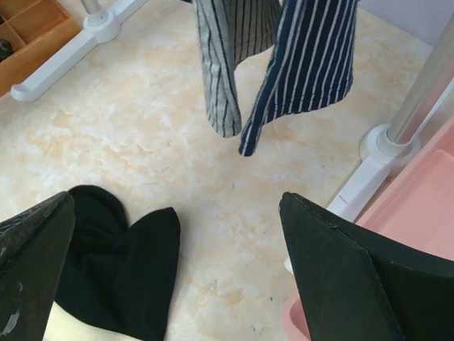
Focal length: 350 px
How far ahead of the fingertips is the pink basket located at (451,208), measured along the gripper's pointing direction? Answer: Around 10.9 centimetres to go.
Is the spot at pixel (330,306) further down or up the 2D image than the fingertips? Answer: The spot at pixel (330,306) is further down in the 2D image.
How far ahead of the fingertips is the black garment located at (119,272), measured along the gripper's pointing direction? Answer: Around 5.7 centimetres to go.
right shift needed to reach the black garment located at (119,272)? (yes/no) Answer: no
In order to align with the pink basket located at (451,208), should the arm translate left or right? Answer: For the pink basket located at (451,208), it's right.
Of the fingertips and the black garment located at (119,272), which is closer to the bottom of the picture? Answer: The black garment located at (119,272) is nearer the bottom of the picture than the fingertips.
